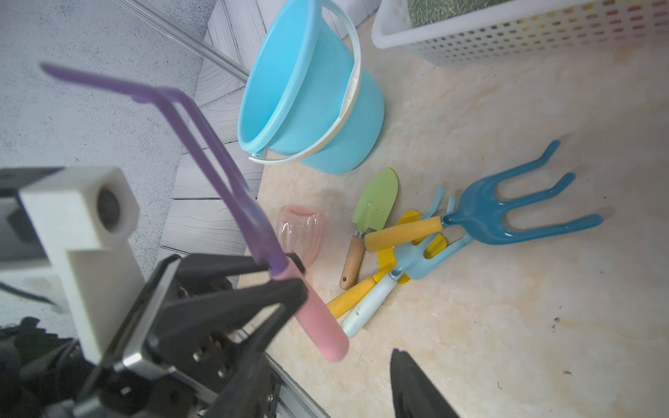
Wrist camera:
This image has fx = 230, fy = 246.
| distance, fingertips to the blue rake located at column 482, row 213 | 8.5 in |
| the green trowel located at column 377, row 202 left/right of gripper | right |
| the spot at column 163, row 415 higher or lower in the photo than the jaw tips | lower |
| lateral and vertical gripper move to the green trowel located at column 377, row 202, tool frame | 2.7 in right; 1.8 in down |
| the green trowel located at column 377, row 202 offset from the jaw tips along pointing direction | 10.4 in |
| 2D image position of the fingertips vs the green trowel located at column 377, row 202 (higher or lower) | lower |
